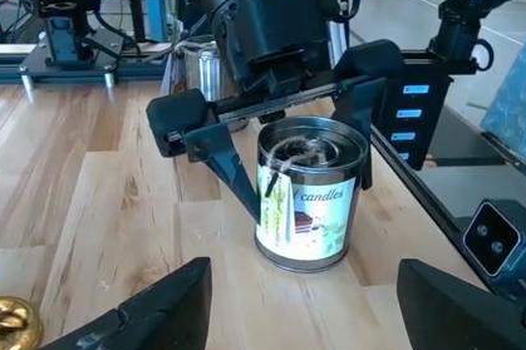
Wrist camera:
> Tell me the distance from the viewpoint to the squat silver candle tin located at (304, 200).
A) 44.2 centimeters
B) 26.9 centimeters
B
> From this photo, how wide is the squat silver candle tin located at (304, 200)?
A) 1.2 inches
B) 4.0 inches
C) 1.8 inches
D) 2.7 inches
D
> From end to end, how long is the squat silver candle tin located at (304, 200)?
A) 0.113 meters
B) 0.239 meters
A
